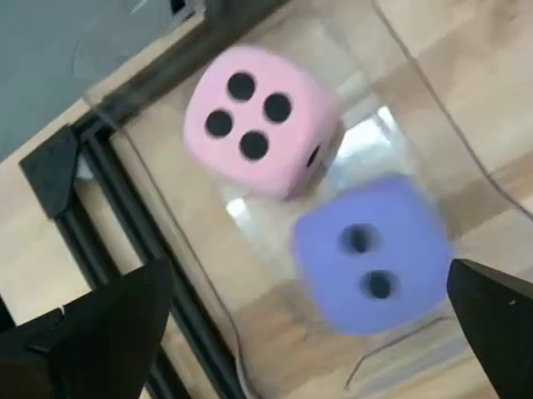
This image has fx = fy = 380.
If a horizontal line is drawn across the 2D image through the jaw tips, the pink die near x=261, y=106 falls above it.
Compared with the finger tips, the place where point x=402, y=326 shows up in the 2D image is lower.
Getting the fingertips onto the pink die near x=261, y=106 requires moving 2.2 centimetres to the left, 3.9 centimetres up and 12.7 centimetres forward.
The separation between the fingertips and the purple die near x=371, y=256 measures 10.4 centimetres.
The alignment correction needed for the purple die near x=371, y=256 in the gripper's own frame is 3.9 centimetres to the right and 3.7 centimetres down.
